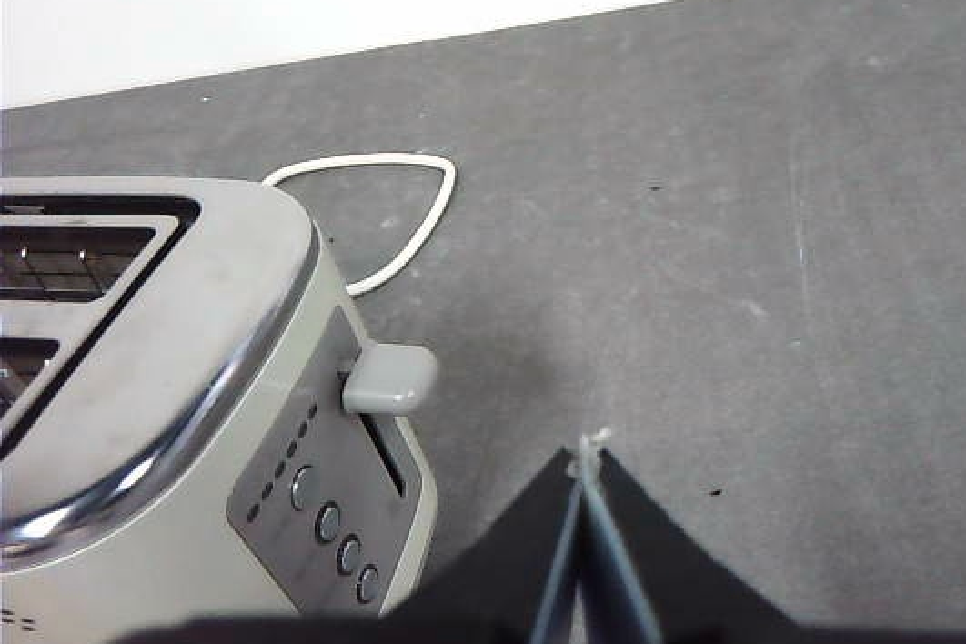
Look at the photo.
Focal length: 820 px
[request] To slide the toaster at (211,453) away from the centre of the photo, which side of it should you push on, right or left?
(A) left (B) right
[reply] B
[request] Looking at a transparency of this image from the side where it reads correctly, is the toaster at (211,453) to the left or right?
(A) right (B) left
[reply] B
